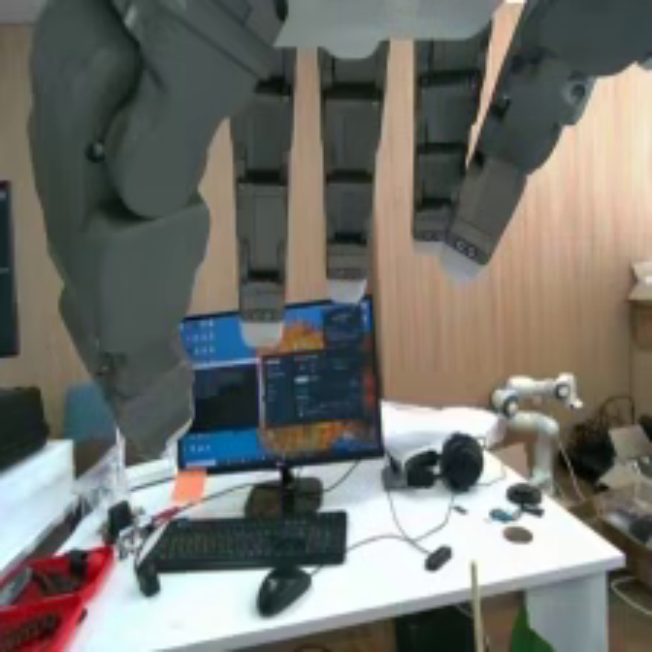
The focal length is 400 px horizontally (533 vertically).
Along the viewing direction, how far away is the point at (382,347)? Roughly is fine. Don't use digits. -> two hundred sixty-four centimetres
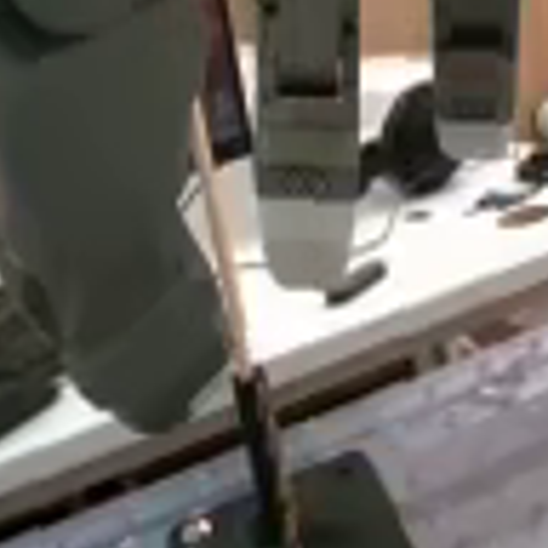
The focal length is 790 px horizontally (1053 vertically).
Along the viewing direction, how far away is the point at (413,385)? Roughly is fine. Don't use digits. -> thirty-three centimetres
